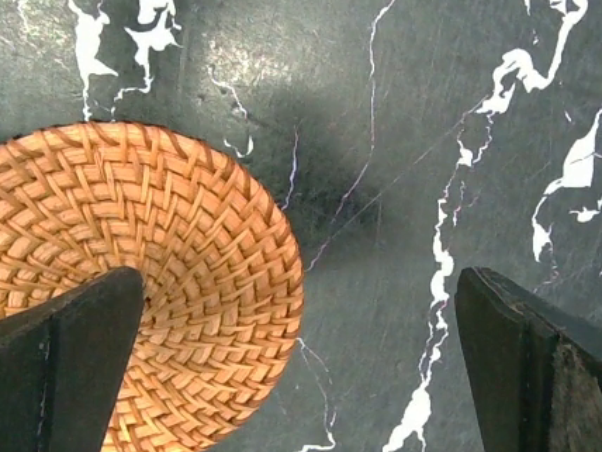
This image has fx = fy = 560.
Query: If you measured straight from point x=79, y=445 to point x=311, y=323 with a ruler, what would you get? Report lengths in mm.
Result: about 84 millimeters
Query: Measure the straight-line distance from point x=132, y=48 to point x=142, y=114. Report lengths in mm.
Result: about 17 millimeters
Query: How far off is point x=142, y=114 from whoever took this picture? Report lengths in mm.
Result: about 147 millimeters
